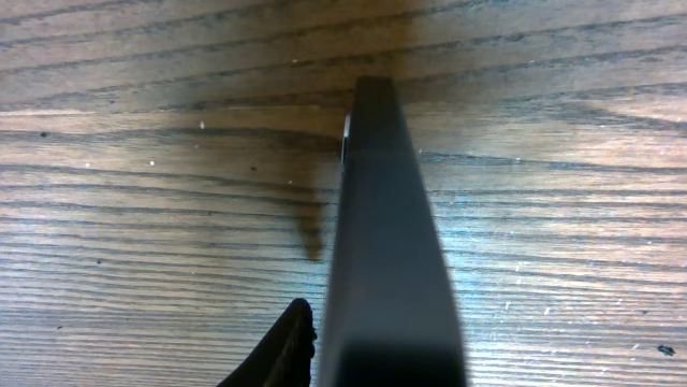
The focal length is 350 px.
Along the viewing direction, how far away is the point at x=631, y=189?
~8.8 centimeters.
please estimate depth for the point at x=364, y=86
~7.9 centimeters.
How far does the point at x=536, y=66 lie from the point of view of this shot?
~7.5 centimeters.
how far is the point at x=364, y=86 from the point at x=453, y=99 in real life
~2.1 centimeters.
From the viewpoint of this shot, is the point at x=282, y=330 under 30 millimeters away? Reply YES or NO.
NO.
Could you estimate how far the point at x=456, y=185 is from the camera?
~9.1 centimeters.
